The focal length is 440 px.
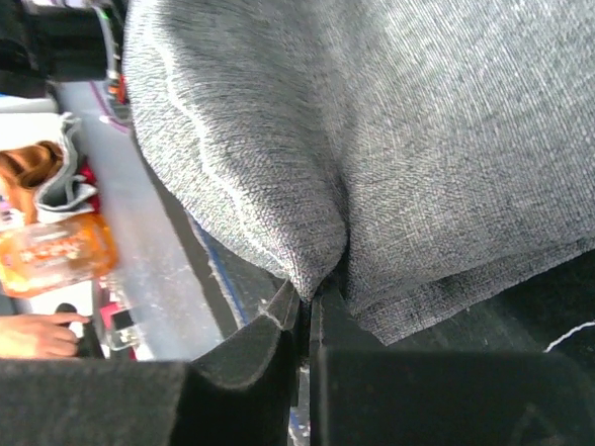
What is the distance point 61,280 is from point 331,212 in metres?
0.65

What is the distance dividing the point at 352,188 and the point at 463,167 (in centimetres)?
3.6

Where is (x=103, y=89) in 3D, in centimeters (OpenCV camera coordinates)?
(-21.5, -14.9, 50.9)

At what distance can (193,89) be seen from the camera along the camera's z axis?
131 millimetres

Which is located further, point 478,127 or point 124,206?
point 124,206

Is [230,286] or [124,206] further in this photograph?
[124,206]

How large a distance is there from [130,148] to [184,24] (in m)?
0.38

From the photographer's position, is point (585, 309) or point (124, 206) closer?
point (585, 309)

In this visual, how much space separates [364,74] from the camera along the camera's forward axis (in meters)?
0.15

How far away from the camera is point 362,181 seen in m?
0.14

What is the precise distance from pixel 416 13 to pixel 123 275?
65.5cm

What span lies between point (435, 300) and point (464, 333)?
0.03 metres

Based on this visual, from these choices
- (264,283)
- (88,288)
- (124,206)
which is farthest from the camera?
(88,288)

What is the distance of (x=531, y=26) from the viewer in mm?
113

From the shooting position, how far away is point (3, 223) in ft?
2.34

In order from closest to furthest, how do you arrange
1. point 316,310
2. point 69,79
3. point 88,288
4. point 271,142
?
point 316,310 → point 271,142 → point 69,79 → point 88,288

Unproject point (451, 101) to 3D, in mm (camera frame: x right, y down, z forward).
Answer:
(47, -37, 131)

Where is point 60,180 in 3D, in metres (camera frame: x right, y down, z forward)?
(-0.332, -0.059, 0.642)

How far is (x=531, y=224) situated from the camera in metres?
0.12

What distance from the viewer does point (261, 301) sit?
0.31 meters

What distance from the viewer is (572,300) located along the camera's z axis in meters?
0.12

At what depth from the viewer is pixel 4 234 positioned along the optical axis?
644mm
